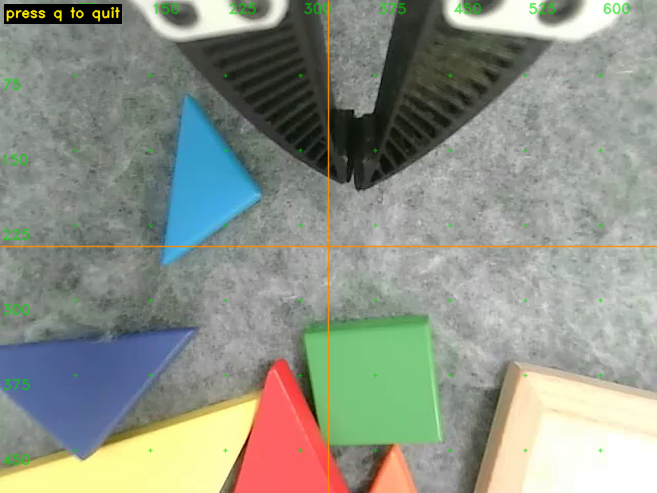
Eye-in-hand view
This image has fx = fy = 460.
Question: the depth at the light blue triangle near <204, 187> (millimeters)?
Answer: 128 mm

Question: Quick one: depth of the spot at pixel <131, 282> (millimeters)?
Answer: 140 mm

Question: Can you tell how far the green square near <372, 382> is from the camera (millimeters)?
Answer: 131 mm

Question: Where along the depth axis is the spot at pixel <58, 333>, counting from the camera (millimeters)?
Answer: 142 mm

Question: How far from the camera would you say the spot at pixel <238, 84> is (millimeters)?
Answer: 90 mm

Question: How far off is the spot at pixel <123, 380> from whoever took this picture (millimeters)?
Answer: 132 mm

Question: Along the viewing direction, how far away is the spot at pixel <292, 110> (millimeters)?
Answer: 98 mm

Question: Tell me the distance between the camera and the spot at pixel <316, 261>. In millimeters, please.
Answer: 138 mm

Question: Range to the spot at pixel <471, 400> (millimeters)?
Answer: 139 mm

